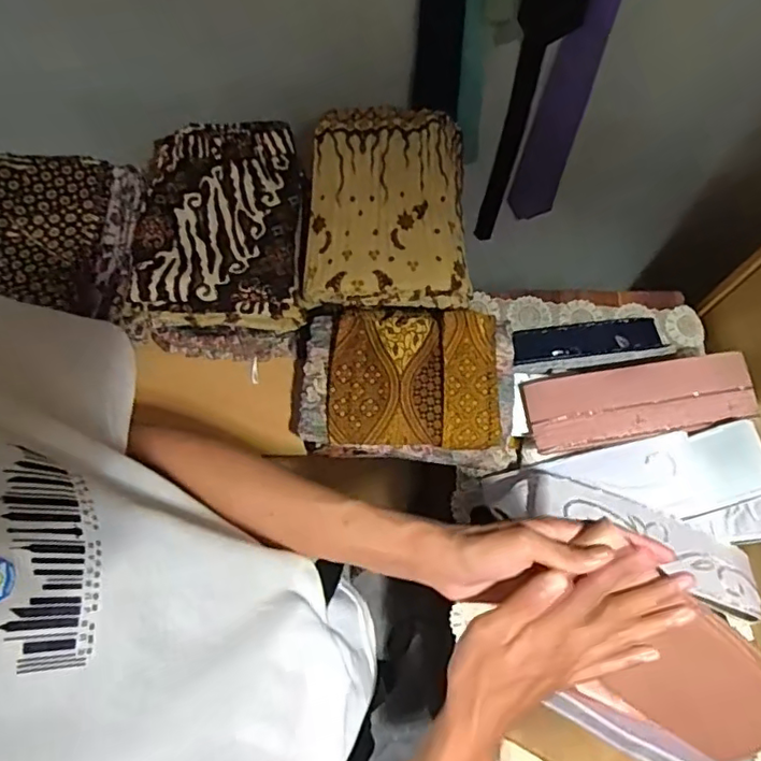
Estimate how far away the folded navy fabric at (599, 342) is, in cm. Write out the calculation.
Edges: (513, 354), (660, 336)
Real size ~ 22.4 cm
Size in the image = sqrt((660 - 513)**2 + (354 - 336)**2) = 148 px
Focal length ~ 610 px
Depth = focal length * real size / size in the image = 610 * 22.4 / 148 = 92.3 cm
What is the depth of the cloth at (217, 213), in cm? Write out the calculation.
Edges: (217, 123), (217, 327)
Real size ~ 25.0 cm
Size in the image = 327 - 123 = 204 px
Depth = focal length * real size / size in the image = 610 * 25.0 / 204 = 74.8 cm
